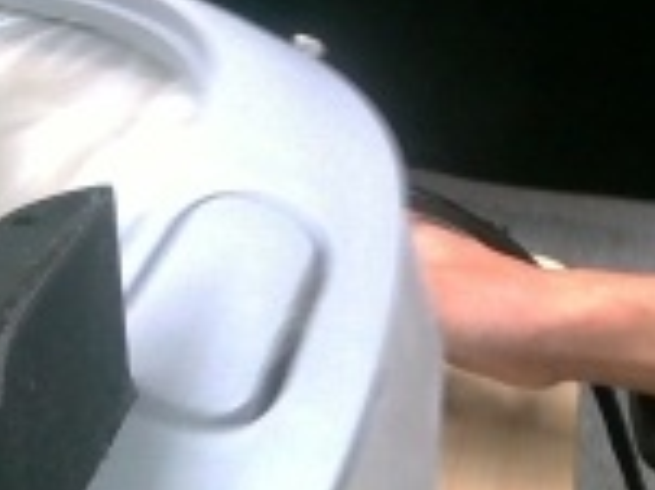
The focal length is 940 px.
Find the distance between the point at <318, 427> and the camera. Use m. Roughly 0.121m from the viewpoint.
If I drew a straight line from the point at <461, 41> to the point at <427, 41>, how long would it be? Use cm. Straight line: 4.3cm.
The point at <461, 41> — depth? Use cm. Depth: 113.6cm.
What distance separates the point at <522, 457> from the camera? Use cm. It's 45.8cm away.
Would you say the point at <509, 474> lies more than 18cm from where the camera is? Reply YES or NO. YES
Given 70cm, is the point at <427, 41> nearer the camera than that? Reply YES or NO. NO
